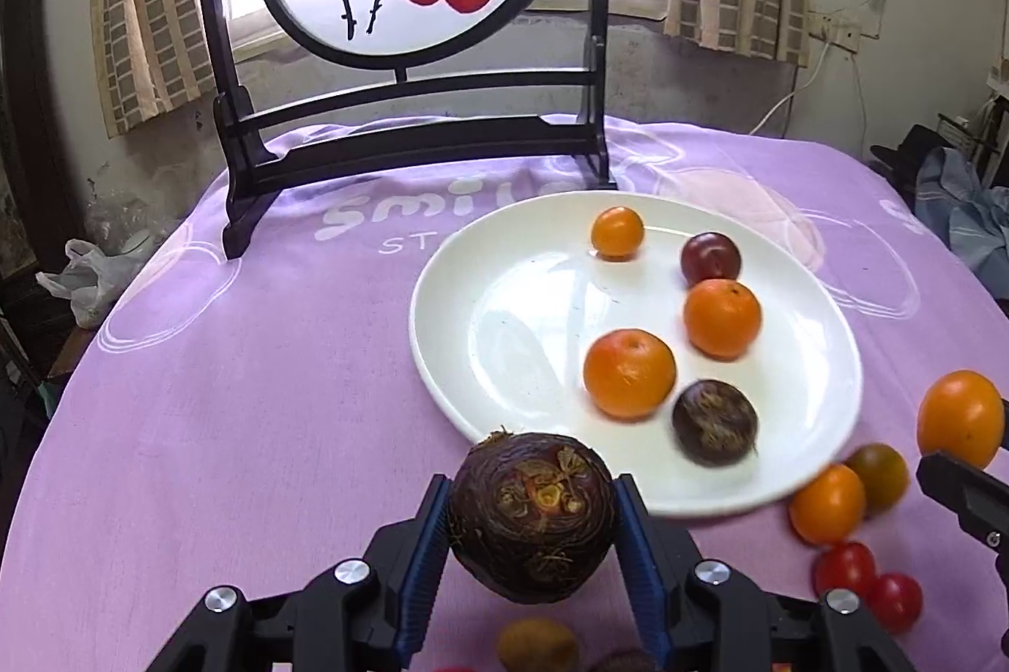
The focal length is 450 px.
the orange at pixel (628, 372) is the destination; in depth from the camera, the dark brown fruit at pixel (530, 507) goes farther
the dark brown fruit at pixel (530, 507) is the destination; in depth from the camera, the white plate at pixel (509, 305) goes closer
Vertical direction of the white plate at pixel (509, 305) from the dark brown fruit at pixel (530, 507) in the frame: up
